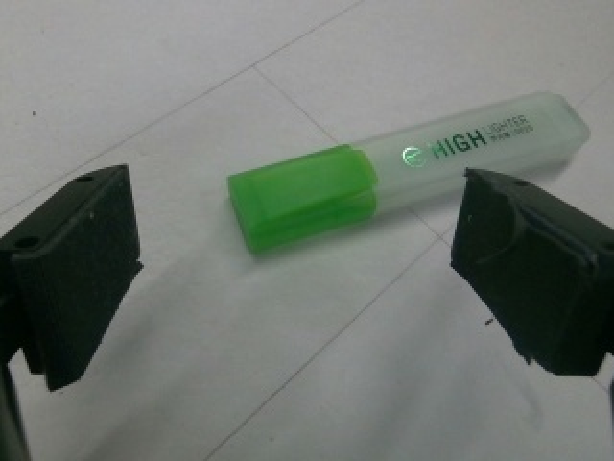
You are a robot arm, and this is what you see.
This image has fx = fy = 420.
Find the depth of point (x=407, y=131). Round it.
Roughly 14 cm from the viewpoint.
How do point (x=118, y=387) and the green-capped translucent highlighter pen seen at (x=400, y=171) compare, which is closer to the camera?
Looks like point (x=118, y=387).
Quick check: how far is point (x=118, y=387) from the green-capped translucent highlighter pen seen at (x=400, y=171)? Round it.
They're about 10 cm apart.
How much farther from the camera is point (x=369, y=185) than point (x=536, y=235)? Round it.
Roughly 5 cm.
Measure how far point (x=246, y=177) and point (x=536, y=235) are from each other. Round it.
About 8 cm.
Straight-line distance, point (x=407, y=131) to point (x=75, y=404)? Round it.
Straight line: 13 cm.
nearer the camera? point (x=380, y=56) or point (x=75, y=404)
Point (x=75, y=404) sits closer.
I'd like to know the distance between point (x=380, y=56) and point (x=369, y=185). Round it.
About 7 cm.
